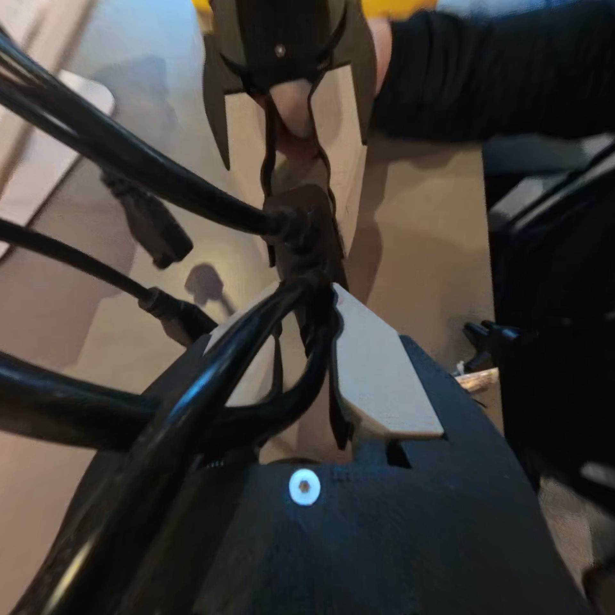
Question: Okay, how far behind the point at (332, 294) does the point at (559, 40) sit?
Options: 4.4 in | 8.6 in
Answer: 4.4 in

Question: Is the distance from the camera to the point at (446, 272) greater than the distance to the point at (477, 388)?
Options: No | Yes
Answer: Yes

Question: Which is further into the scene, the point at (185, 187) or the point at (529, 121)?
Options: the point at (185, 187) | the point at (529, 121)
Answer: the point at (529, 121)

